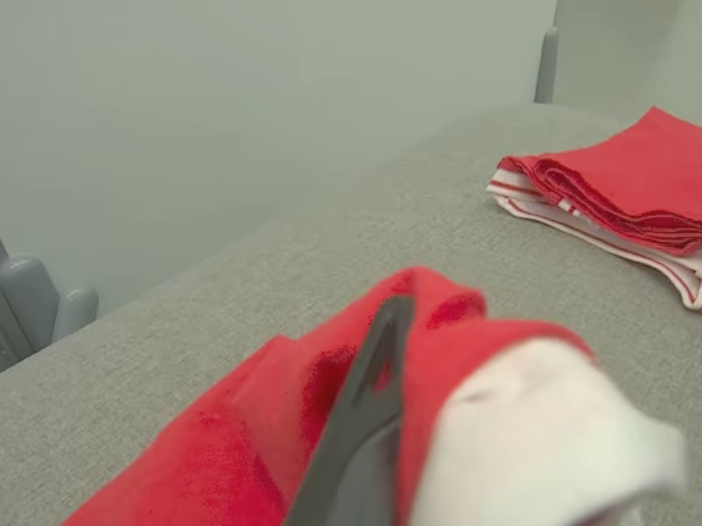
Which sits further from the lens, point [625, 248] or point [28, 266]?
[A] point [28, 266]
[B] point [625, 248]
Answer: [A] point [28, 266]
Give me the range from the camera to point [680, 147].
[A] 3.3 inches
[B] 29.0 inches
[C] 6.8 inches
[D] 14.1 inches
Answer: [D] 14.1 inches
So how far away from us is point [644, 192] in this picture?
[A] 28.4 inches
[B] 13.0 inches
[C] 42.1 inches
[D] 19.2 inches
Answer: [B] 13.0 inches
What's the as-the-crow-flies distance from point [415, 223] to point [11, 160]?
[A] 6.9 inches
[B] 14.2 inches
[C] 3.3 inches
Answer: [B] 14.2 inches
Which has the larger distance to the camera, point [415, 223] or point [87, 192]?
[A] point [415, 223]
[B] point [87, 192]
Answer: [B] point [87, 192]
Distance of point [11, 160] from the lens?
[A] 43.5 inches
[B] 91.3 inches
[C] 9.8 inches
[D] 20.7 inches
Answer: [D] 20.7 inches
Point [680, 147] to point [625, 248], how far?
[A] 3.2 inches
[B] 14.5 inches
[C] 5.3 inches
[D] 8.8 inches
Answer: [A] 3.2 inches
